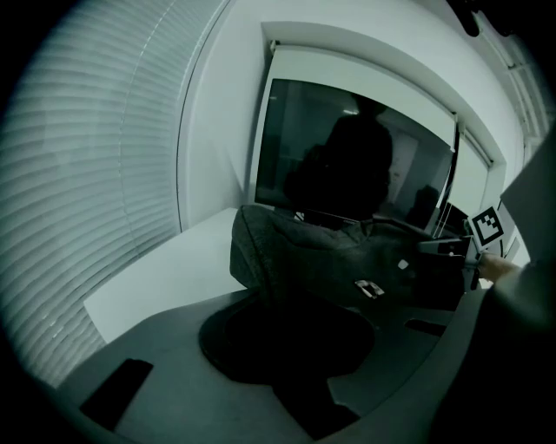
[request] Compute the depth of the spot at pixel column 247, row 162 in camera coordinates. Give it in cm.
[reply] 66.6 cm.
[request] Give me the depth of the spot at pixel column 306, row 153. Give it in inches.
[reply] 12.4 in.
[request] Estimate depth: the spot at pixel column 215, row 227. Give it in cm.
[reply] 42.1 cm.
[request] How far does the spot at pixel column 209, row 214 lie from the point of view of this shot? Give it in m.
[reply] 0.487 m.
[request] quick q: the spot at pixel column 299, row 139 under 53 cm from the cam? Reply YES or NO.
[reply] YES.
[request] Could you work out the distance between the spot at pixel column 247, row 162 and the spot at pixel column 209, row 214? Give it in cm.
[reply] 35.9 cm.
